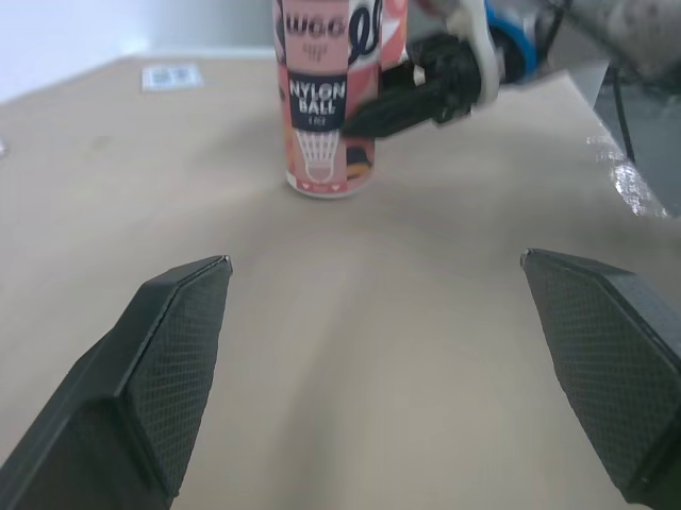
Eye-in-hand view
A straight line from pixel (x=537, y=257) to the held tube near (x=321, y=104) would be 22.6 centimeters long.
The held tube near (x=321, y=104) lies at roughly 28.2 centimeters from the camera.
The camera sees pixel (x=587, y=313) at a depth of 7.5 centimeters.
From the viewpoint of this photo, pixel (x=537, y=257) is 8.8 centimeters away.
Pixel (x=329, y=145) lies at a distance from pixel (x=624, y=206) of about 22.4 centimeters.
Of pixel (x=169, y=481) and pixel (x=329, y=145), the more remote from the camera is pixel (x=329, y=145).
In camera coordinates, pixel (x=286, y=451) has a depth of 17.0 centimeters.
From the lens, pixel (x=408, y=90) is about 28.3 centimeters away.
